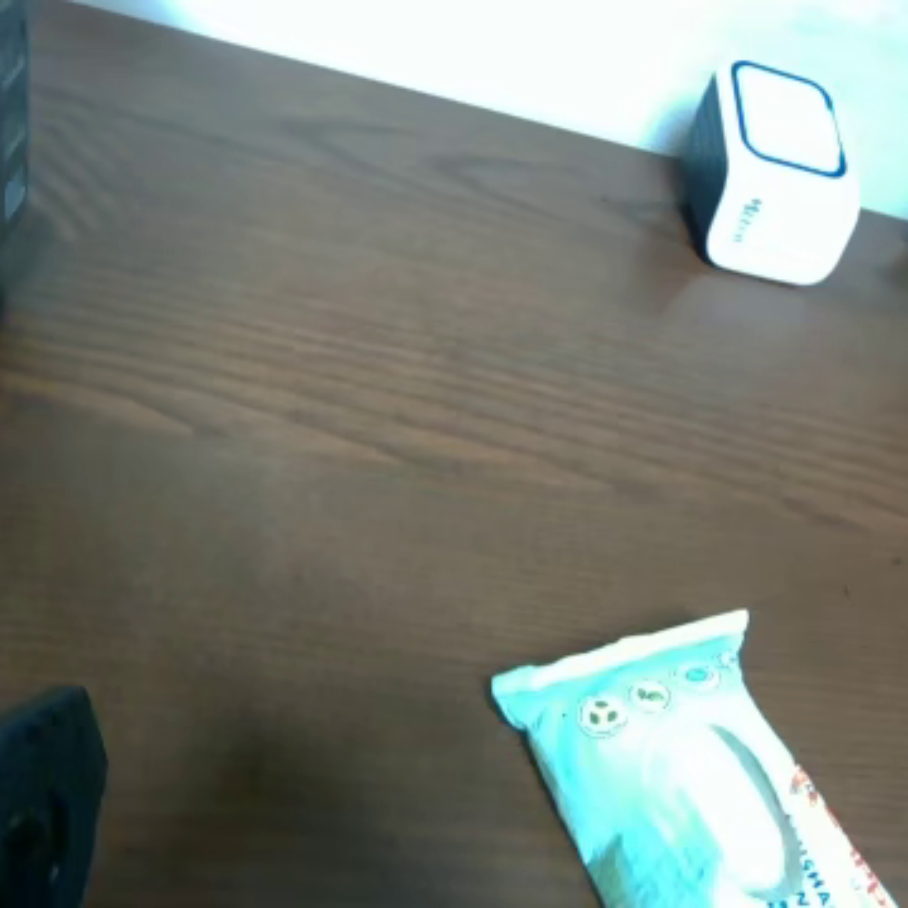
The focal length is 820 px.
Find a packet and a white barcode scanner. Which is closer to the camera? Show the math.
Packet: pixel (702, 823), depth ≈ 20.5 cm
White barcode scanner: pixel (770, 175), depth ≈ 45.6 cm
Compare the depths: 20.5 < 45.6
Closer: packet
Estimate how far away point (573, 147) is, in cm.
55.2
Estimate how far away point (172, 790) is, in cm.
20.5
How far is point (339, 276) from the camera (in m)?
0.37
